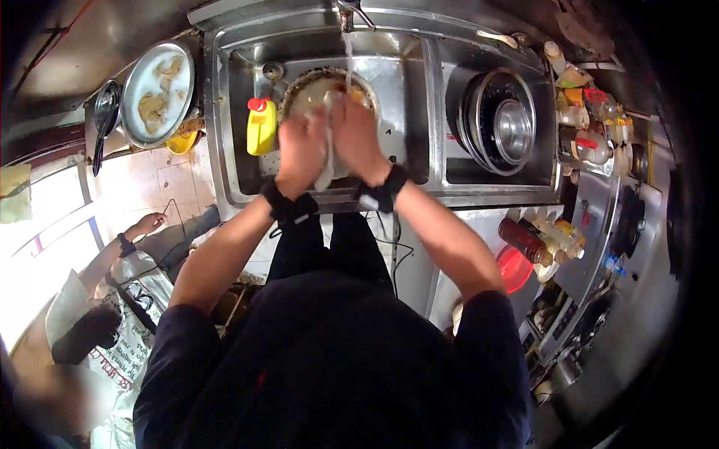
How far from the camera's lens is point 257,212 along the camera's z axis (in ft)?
0.98

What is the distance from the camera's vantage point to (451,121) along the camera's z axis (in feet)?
2.14

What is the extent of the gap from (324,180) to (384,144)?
18.31 inches

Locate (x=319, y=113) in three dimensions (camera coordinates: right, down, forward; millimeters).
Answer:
(-21, -147, 285)

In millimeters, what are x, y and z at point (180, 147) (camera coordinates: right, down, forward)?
(-829, -405, 985)

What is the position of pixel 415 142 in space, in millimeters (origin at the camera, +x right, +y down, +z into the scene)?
(256, -253, 665)

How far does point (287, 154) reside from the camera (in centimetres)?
29.3

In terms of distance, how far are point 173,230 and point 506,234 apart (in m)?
1.21

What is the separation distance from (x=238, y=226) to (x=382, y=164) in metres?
0.21

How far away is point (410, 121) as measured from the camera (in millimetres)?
660

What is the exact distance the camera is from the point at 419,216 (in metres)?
0.30

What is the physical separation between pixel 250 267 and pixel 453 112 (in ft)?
4.82

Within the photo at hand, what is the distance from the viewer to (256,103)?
445mm

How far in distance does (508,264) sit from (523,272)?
107mm

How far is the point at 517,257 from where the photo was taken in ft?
2.05

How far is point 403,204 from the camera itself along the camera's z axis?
29.7cm

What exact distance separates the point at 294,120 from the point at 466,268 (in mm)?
314

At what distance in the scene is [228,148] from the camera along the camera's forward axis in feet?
1.70
